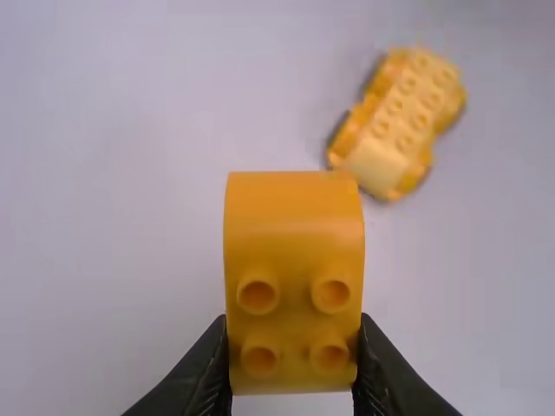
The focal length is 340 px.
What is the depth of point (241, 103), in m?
0.226
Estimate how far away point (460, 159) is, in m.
0.229
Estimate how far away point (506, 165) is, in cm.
23.1
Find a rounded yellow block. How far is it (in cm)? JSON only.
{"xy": [293, 225], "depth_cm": 7.5}
